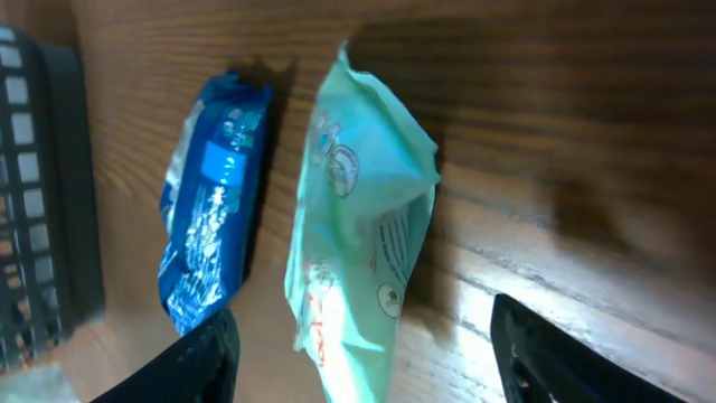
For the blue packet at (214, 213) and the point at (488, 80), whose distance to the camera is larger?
blue packet at (214, 213)
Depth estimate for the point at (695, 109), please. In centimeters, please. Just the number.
8.7
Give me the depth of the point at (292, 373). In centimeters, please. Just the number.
21.2
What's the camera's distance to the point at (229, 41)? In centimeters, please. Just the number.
19.9
